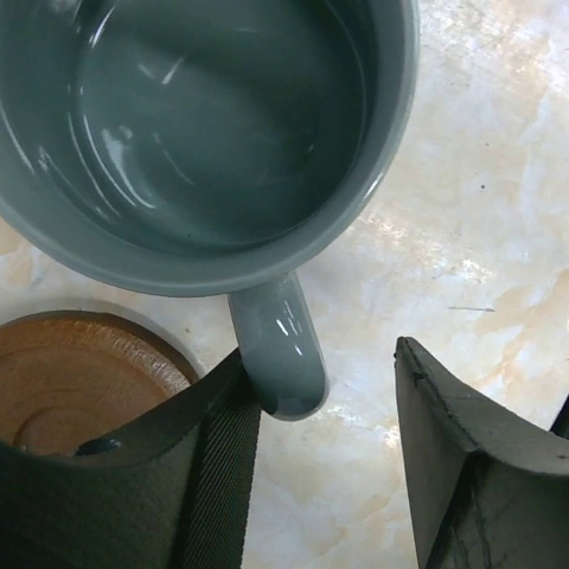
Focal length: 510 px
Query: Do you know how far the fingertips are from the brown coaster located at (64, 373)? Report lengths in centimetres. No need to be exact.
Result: about 11cm
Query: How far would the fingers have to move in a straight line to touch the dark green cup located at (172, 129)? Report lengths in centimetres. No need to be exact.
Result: about 9cm
